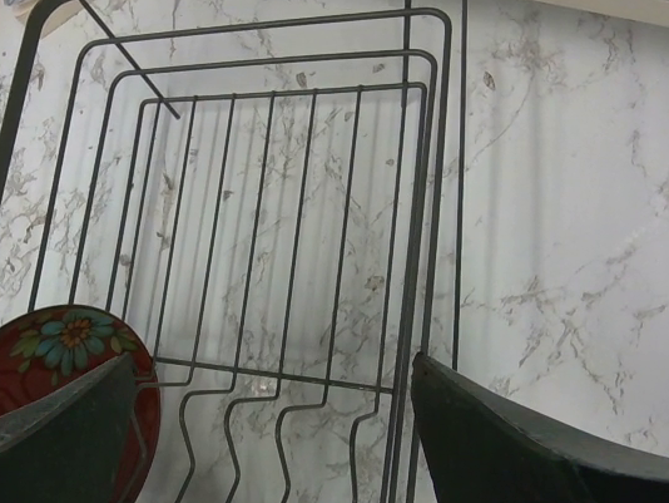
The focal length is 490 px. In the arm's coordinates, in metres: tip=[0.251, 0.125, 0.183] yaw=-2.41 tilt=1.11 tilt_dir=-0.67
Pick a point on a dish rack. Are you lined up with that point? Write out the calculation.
Dish rack: at (244, 206)
Where the gripper would land if it went straight down: (361, 388)
Error right in the image ≈ -0.078 m
Error up in the image ≈ 0.130 m
Image right, in the arm's axes = (cos(yaw), sin(yaw)) = (cos(-2.41), sin(-2.41)) = (-0.744, -0.668)
Image up, in the arm's axes = (-sin(yaw), cos(yaw)) = (0.668, -0.744)
Move = error right × image right + error up × image up = -0.078 × (-0.744, -0.668) + 0.130 × (0.668, -0.744) = (0.145, -0.045) m
Target = tip + move = (0.251, 0.125) + (0.145, -0.045) = (0.396, 0.080) m
Length of the move = √(0.145² + (-0.045)²) = 0.152 m
Lined up (within 0.02 m)? 0.152 ≥ 0.02, so no
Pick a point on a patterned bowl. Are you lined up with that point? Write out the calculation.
Patterned bowl: at (41, 350)
Where the gripper would land if it went straight down: (361, 388)
Error right in the image ≈ -0.139 m
Error up in the image ≈ 0.017 m
Image right, in the arm's axes = (cos(yaw), sin(yaw)) = (cos(-2.41), sin(-2.41)) = (-0.744, -0.668)
Image up, in the arm's axes = (-sin(yaw), cos(yaw)) = (0.668, -0.744)
Move = error right × image right + error up × image up = -0.139 × (-0.744, -0.668) + 0.017 × (0.668, -0.744) = (0.115, 0.080) m
Target = tip + move = (0.251, 0.125) + (0.115, 0.080) = (0.366, 0.205) m
Length of the move = √(0.115² + 0.080²) = 0.140 m
Lined up (within 0.02 m)? 0.140 ≥ 0.02, so no
